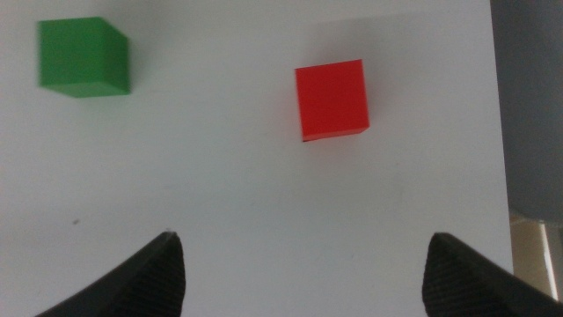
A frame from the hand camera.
Operator: Can you tell me whether the small matte red cube at <332, 99> or pixel <132, 121> is closer to the camera?
A) the small matte red cube at <332, 99>
B) pixel <132, 121>
Robot: A
Operator: Say the depth of the matte green cube at <84, 56>.
A) 25.5 in
B) 11.6 in
C) 56.0 in
Robot: B
Operator: Depth reading at pixel <422, 125>?
A) 7.8 in
B) 13.3 in
Robot: B
Operator: What's the camera depth reading for pixel <32, 259>?
A) 13.7 in
B) 26.7 in
Robot: A
Operator: what depth is pixel <128, 136> at
A) 7.2 in
B) 13.6 in
C) 25.5 in
D) 3.9 in
Robot: B
Operator: Give the depth of pixel <399, 77> relative to the camera.
A) 13.3 in
B) 54.1 in
C) 26.8 in
Robot: A
Operator: Guess how far pixel <471, 109> is from the lens.
A) 13.2 in
B) 6.2 in
Robot: A
